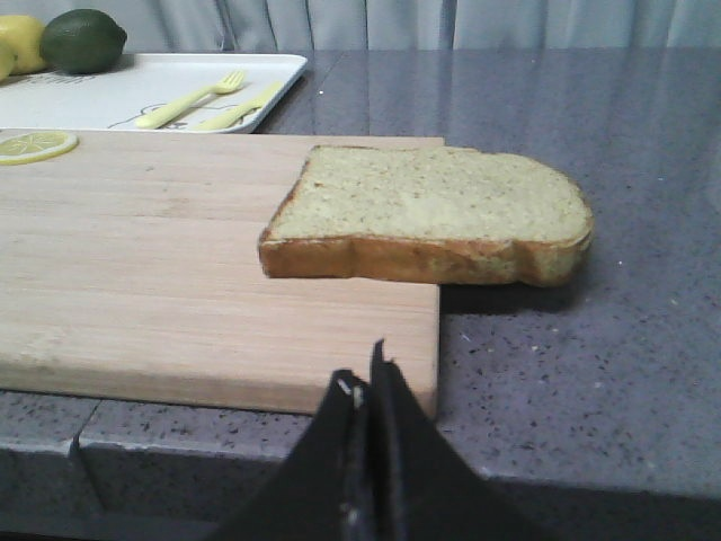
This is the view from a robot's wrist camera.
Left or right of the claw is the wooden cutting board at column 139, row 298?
Left.
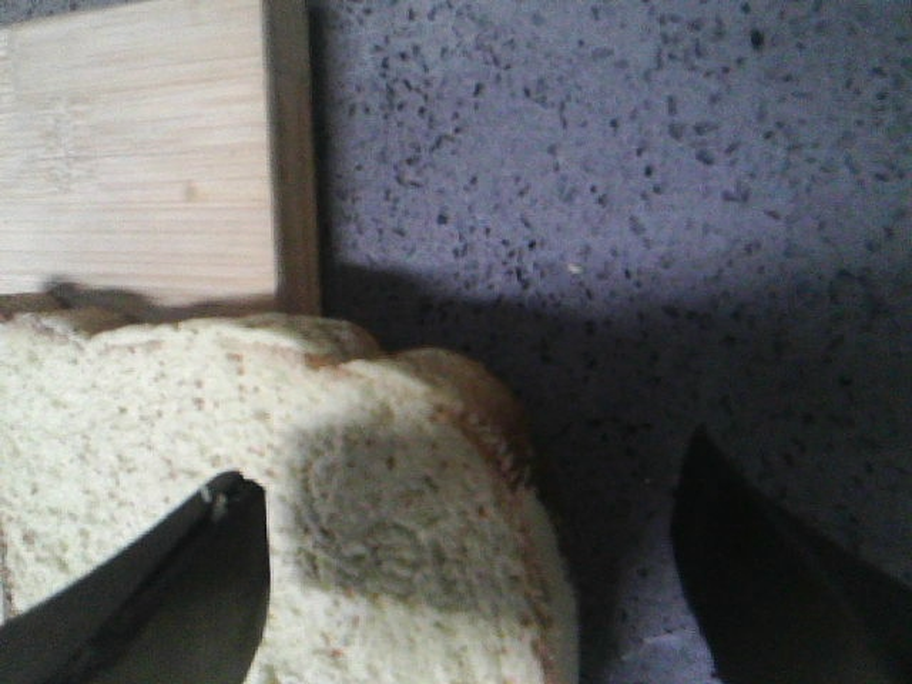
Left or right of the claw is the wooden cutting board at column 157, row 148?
Left.
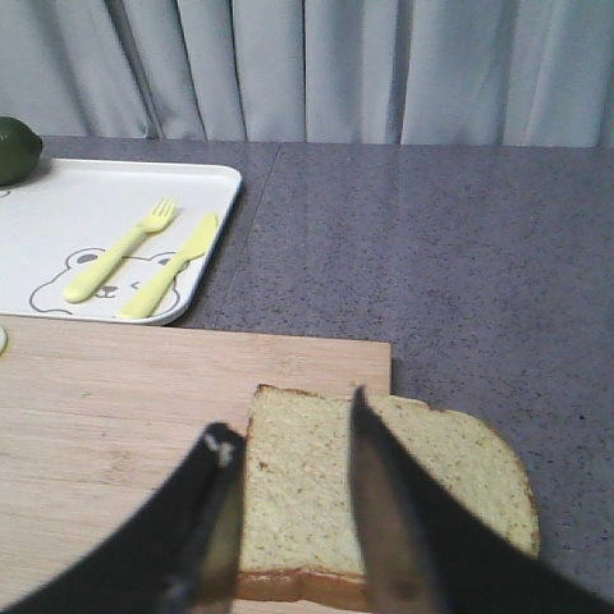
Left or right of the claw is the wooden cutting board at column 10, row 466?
Left.
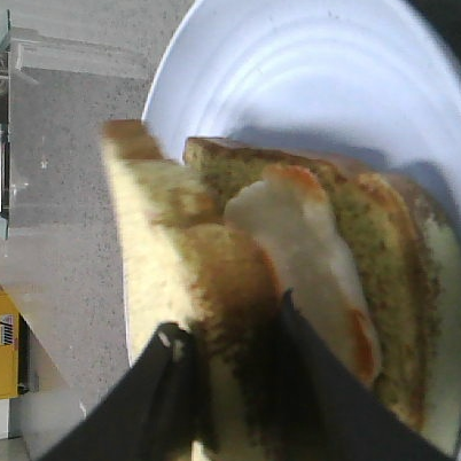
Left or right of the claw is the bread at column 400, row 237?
Right.
